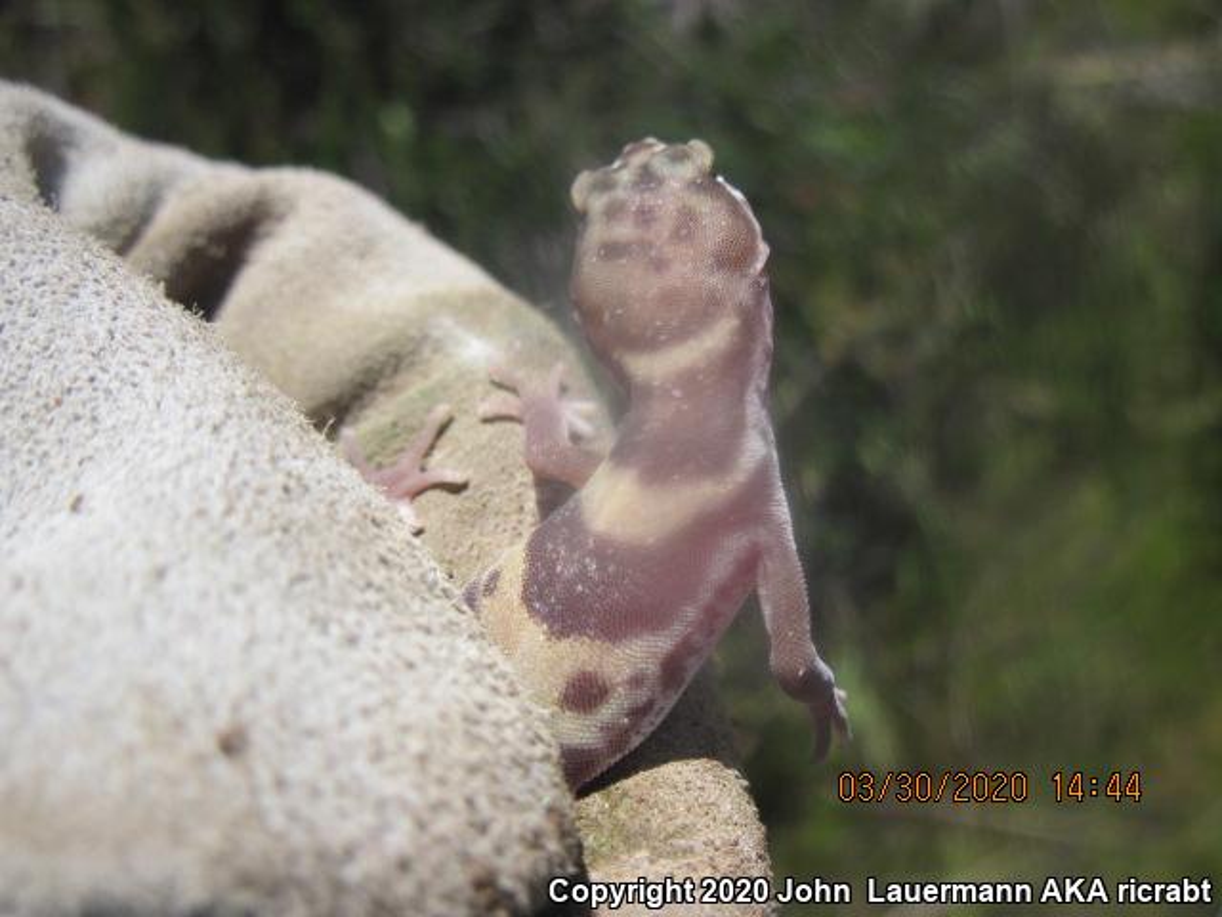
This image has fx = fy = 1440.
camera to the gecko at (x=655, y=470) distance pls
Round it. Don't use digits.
ten centimetres
